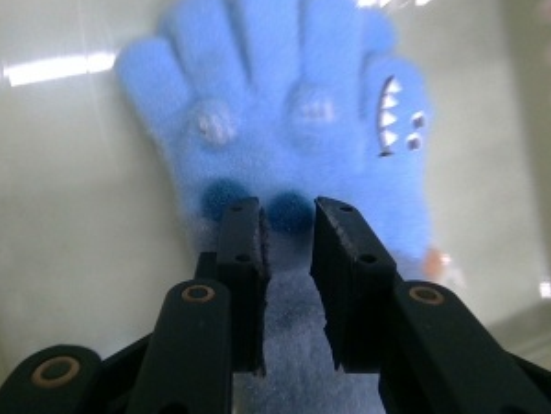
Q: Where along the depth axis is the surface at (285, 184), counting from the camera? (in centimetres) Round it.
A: ~10 cm
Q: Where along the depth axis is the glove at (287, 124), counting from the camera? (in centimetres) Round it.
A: ~10 cm
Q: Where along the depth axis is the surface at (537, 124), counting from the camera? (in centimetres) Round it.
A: ~15 cm
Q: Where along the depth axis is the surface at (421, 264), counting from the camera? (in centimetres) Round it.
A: ~10 cm
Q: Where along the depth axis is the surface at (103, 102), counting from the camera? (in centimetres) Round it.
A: ~12 cm
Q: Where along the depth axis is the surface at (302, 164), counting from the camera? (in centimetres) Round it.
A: ~10 cm
